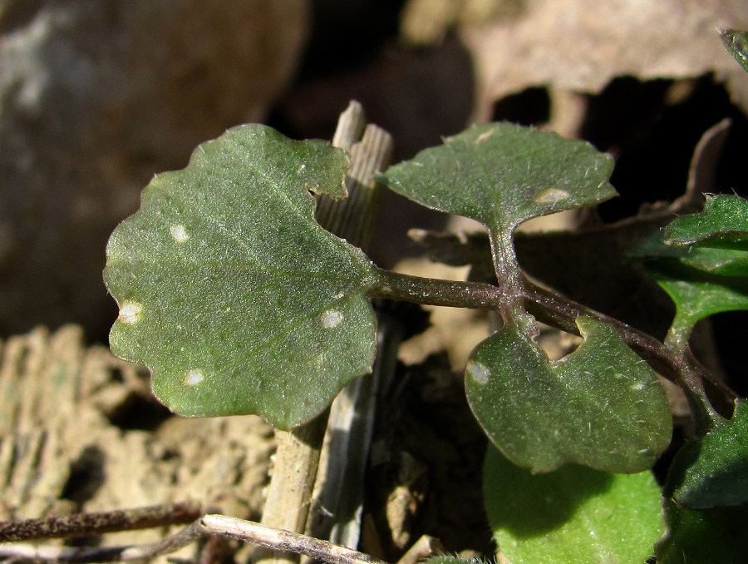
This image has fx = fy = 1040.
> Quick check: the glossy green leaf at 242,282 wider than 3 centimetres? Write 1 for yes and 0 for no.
0
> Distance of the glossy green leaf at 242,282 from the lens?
5.0 centimetres
